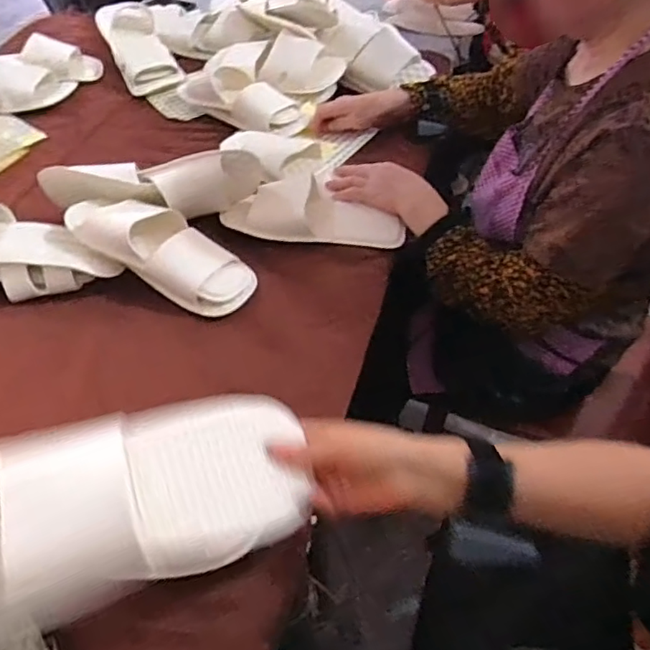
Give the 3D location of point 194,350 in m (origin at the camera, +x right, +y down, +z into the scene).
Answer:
(-0.160, 0.031, 0.700)

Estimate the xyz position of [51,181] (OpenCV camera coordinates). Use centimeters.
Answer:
(-38.1, -19.9, 79.5)

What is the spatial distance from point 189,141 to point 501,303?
25.64 inches

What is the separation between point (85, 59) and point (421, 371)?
0.922 metres

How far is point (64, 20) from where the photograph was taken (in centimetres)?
125.2

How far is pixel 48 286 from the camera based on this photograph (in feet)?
2.400

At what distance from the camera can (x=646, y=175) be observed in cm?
61.1

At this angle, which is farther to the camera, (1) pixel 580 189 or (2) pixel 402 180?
(2) pixel 402 180

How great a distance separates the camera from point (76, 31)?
1.221 meters

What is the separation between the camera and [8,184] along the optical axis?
932 millimetres

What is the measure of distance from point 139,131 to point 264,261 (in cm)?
47.4

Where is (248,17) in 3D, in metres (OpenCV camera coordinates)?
(-0.157, -0.632, 1.173)

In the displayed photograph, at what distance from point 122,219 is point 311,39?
1.833 feet

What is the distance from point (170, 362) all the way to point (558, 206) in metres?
0.493

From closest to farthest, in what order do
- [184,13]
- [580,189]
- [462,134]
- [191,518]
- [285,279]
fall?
[191,518] → [580,189] → [285,279] → [462,134] → [184,13]

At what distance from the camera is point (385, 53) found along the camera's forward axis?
1067mm

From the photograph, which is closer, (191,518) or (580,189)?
(191,518)

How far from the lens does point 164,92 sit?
108.1 centimetres

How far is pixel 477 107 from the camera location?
98.8 cm

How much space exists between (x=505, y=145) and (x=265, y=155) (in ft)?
1.203

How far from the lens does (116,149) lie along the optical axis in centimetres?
104.5

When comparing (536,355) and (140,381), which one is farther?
(536,355)

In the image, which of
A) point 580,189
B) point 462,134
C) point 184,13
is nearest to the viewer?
point 580,189
